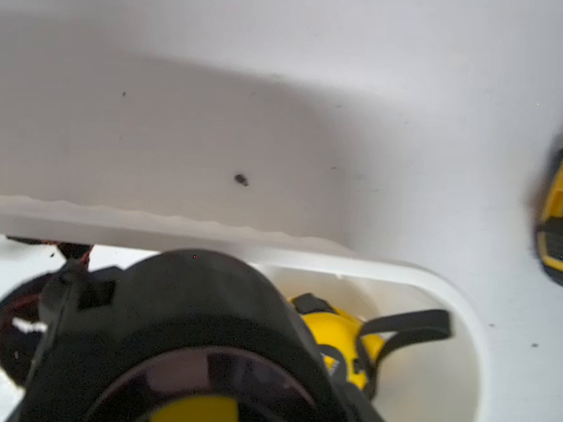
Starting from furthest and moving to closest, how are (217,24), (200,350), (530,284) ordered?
(530,284) > (217,24) > (200,350)

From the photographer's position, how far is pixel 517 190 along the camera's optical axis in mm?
258

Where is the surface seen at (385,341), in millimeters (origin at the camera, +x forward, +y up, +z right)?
(197, -49, 40)

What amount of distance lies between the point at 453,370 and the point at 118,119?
0.521 feet

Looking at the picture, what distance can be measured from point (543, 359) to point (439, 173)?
132 millimetres

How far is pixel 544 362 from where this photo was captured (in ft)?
0.97

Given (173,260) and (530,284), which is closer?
(173,260)

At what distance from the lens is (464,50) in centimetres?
22.5

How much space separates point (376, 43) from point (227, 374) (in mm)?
172

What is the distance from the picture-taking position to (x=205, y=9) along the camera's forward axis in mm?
171

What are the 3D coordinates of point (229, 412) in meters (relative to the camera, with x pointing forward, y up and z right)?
(0.075, -0.031, -0.009)

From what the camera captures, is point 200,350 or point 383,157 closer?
point 200,350

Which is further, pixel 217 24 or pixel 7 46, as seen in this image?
pixel 217 24

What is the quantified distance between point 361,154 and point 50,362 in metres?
0.17

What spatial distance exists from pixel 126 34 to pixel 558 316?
11.01 inches

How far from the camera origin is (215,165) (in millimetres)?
189

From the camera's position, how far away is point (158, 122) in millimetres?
175

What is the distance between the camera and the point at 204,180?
0.620 feet

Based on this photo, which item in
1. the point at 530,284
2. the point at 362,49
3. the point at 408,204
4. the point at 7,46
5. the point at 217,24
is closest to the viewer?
the point at 7,46

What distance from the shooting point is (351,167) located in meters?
0.22

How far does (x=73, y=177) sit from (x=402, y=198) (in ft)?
0.52

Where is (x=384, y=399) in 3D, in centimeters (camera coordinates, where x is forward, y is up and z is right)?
(22.1, -7.9, 4.3)

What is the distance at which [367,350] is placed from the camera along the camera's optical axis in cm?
20.5
